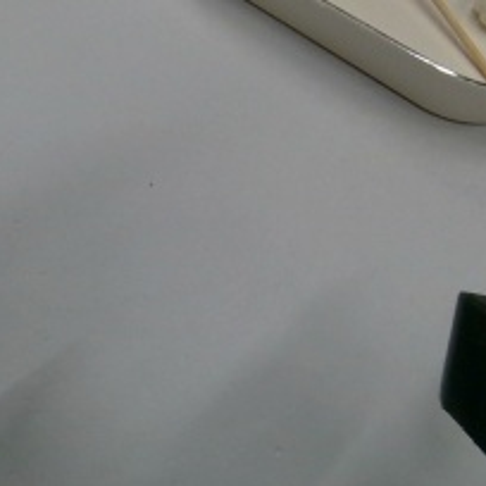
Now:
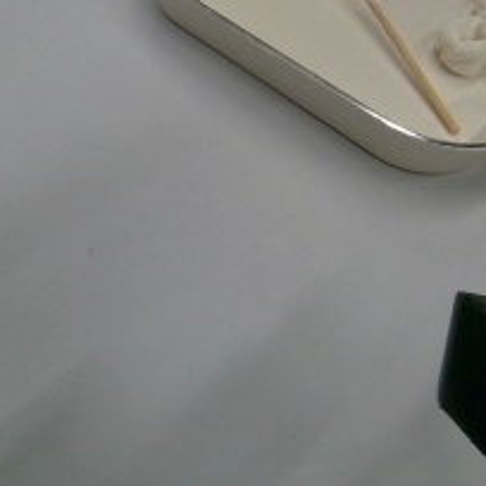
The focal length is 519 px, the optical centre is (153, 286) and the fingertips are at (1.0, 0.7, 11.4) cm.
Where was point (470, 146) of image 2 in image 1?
out of view
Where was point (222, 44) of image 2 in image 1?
[270, 0]
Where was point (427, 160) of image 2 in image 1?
[472, 108]
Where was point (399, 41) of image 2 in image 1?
[441, 3]
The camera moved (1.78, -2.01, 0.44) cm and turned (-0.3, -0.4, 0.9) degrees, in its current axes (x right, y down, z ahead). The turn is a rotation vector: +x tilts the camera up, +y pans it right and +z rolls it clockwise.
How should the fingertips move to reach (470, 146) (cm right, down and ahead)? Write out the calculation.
Same point in image 1: out of view, so can't triangulate
Estimated depth: about 14.2 cm
Right of the camera = (x - centre x) * depth / focal length = (470 - 153) * 14.2 / 519 = 8.7 cm
Down from the camera = (y - centre y) * depth / focal length = (146 - 286) * 14.2 / 519 = -3.8 cm
From the fingertips = (right, down, depth) - fingertips = (8.7, -3.8, 14.2) - (1.0, 0.7, 11.4) = (7.7, -4.5, 2.8) cm
Between the fingers? no
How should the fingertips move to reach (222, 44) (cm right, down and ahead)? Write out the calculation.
Same point in image 1: (270, 0)
Lens distortion: small
Without the rotation = (270, 0) rotated by (0.3, 0.4, -0.9) degrees = (270, -6)
Parallax in y = -6 - 44 = -50 px
Pixels from centre = -6 - 286 = -292 px
Depth = (focal length * move down - pixels from centre * move ahead) / parallax = (519 * (-2.01) - (-292) * 0.44) / (-50) = (-1043.19 - (-128.48)) / (-50) = -914.71 / (-50) = 18.3 cm
Right of the camera = (x - centre x) * depth / focal length = (222 - 153) * 18.3 / 519 = 2.4 cm
Down from the camera = (y - centre y) * depth / focal length = (44 - 286) * 18.3 / 519 = -8.5 cm
From the fingertips = (right, down, depth) - fingertips = (2.4, -8.5, 18.3) - (1.0, 0.7, 11.4) = (1.4, -9.2, 6.9) cm
Between the fingers? no
